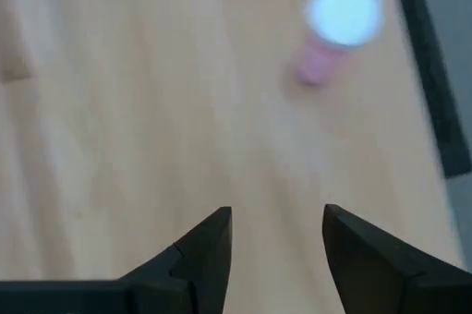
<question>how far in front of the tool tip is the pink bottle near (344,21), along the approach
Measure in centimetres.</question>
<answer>Close to 3.4 cm.</answer>
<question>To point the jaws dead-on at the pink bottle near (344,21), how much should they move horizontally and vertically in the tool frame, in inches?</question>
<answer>To center the pink bottle near (344,21) on the tool axis, the gripper moves 1.0 in right and 2.7 in up.</answer>
